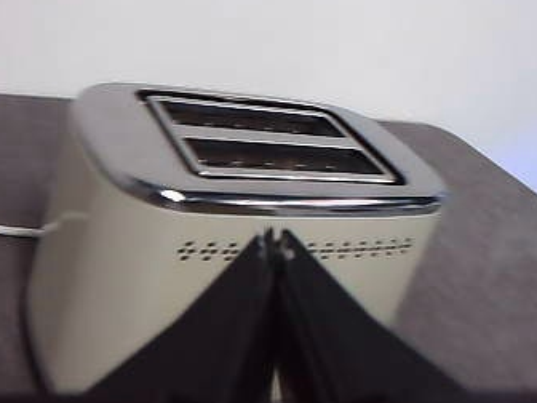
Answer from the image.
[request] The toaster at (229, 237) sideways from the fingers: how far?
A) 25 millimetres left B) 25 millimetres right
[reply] A) 25 millimetres left
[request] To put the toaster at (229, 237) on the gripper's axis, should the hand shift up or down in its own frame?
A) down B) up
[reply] A) down
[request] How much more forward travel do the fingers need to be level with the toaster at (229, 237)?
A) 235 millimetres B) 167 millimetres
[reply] A) 235 millimetres
